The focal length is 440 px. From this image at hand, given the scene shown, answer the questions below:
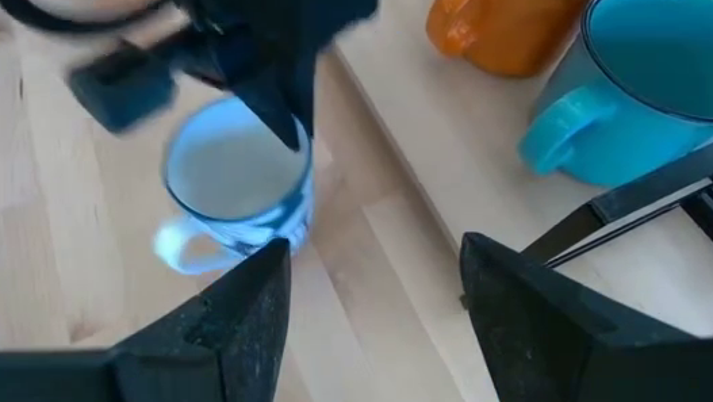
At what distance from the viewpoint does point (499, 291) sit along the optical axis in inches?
3.42

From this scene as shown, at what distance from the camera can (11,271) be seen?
12.60 inches

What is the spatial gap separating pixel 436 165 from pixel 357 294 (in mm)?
113

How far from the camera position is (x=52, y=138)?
0.37 m

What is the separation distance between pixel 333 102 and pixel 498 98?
14.4 centimetres

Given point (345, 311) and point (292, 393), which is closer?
point (292, 393)

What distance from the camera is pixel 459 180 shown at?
328 millimetres

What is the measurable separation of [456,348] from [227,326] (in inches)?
11.22

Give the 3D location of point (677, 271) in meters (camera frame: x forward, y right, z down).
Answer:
(0.350, 0.246, 0.054)

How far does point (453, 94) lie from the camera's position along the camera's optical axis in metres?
0.36

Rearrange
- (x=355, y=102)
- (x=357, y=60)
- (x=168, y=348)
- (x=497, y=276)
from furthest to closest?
(x=355, y=102), (x=357, y=60), (x=497, y=276), (x=168, y=348)

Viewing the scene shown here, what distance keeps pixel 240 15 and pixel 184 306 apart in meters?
0.16

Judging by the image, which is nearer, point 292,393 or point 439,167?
point 292,393

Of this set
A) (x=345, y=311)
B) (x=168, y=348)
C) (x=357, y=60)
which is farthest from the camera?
(x=357, y=60)

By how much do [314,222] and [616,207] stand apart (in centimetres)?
22.6

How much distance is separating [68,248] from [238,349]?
0.34 meters

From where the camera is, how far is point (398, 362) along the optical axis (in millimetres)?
313

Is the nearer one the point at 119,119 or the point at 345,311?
the point at 119,119

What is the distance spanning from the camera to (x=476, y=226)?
0.31m

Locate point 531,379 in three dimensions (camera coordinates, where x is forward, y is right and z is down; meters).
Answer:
(0.077, 0.030, 0.030)

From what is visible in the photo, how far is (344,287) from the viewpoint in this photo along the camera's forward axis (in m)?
0.33

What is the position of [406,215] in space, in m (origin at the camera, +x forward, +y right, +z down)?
(0.361, 0.040, 0.012)

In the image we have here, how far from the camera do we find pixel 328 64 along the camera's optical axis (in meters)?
0.42
